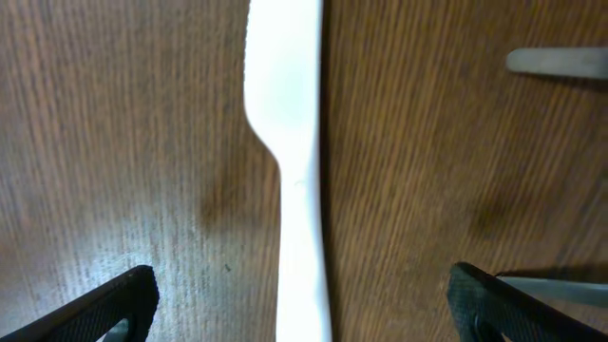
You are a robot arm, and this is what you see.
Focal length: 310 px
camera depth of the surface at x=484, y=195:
106 mm
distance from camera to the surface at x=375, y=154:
102 mm
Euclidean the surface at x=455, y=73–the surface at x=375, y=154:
34 mm
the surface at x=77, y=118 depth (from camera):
99 mm
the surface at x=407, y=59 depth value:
93 mm
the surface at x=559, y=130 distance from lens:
99 mm
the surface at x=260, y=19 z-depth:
89 mm
